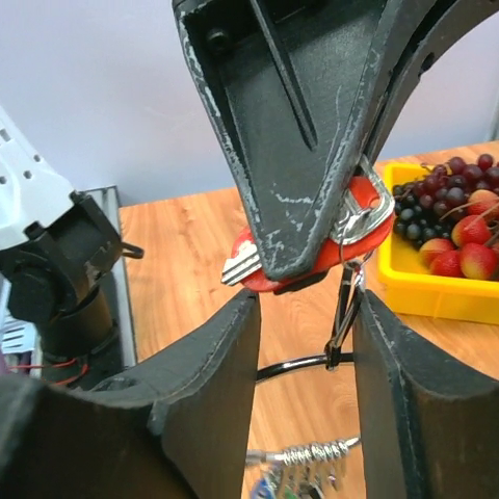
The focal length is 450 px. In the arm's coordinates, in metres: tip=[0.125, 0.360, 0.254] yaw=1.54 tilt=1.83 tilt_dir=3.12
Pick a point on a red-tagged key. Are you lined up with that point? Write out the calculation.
Red-tagged key: at (259, 279)
Going straight down, the gripper lands at: (287, 300)
Offset right in the image ≈ -0.007 m
Offset up in the image ≈ -0.016 m, after correcting for the viewing angle (in raw pixels, the point is above the landing spot)
Image right, in the arm's axes = (cos(yaw), sin(yaw)) = (cos(1.54), sin(1.54)) = (0.031, 1.000)
Image up, in the arm's axes = (-sin(yaw), cos(yaw)) = (-1.000, 0.031)
Move = offset right * image right + offset up * image up = -0.007 * (0.031, 1.000) + (-0.016) * (-1.000, 0.031) = (0.016, -0.007) m
New position = tip + move = (0.125, 0.360) + (0.016, -0.007) = (0.141, 0.353) m
Length of the move = sqrt(0.016^2 + (-0.007)^2) = 0.017 m
Lined up (within 0.02 m)? 0.017 < 0.02, so yes
